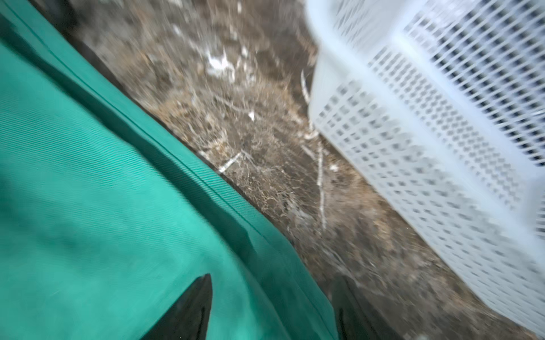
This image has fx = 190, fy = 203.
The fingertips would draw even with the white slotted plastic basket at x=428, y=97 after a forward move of 0.204m.
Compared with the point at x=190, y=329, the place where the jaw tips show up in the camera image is higher.
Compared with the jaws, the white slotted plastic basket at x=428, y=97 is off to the right.
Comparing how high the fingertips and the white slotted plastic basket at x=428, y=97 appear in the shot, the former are lower.
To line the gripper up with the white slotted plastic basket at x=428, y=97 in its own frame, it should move 0.206m to the right and 0.060m up.
